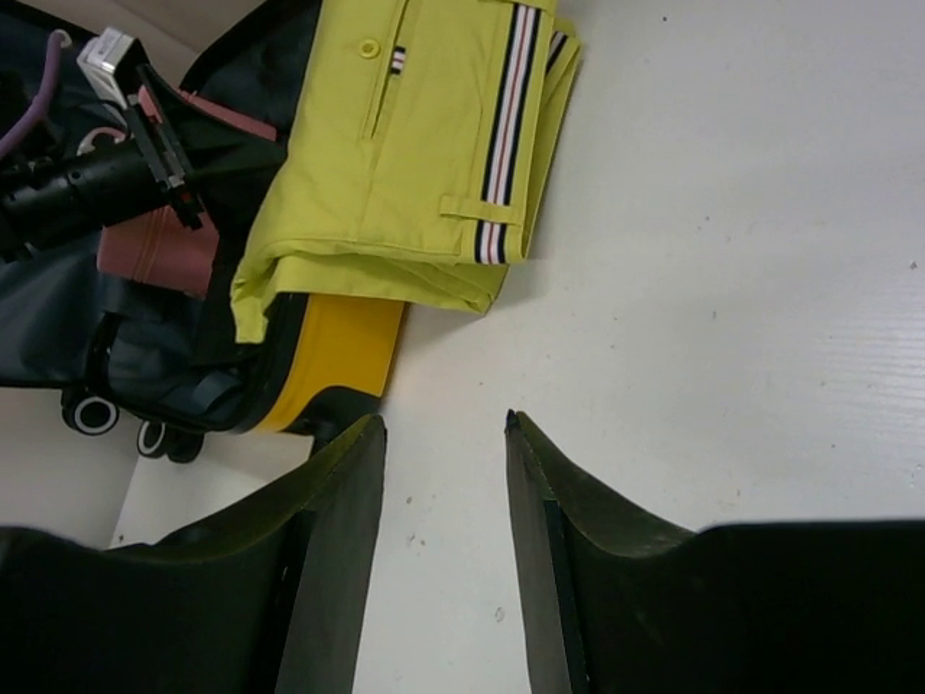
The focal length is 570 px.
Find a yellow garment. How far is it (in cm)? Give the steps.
Position in the image: (406, 194)
Opposite edges: (291, 142), (538, 208)
Apparent size = sqrt((538 - 291)^2 + (208 - 142)^2) = 256 px
Physical size: about 17.2 cm
Distance = focal length * physical size / apparent size = 570 * 17.2 / 256 = 38.3 cm
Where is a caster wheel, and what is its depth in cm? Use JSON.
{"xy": [91, 415], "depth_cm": 72.5}
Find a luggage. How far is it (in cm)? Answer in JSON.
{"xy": [146, 350], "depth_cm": 65.3}
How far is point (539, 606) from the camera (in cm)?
8.5
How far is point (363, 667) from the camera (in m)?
0.396
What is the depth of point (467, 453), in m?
0.388
